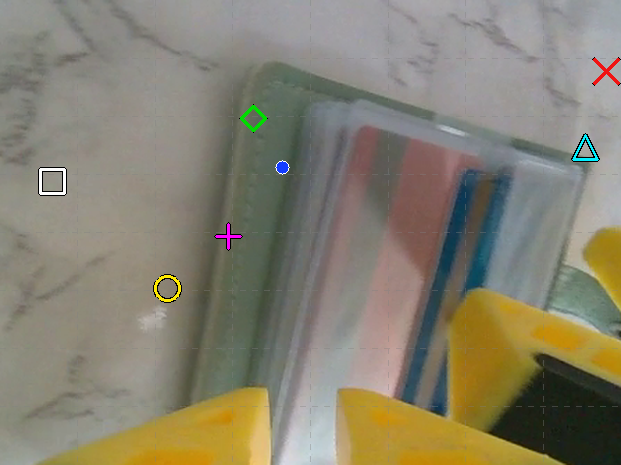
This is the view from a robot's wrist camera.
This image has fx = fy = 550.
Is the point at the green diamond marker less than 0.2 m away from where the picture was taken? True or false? true
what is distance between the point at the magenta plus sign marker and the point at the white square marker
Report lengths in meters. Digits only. 0.035
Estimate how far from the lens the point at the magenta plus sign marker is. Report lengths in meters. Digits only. 0.106
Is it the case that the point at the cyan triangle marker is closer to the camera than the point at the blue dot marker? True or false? false
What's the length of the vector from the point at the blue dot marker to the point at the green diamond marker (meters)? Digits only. 0.012
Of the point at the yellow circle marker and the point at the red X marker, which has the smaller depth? point at the yellow circle marker
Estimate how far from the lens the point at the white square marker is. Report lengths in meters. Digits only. 0.081
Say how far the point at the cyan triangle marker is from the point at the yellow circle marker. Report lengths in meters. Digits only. 0.175
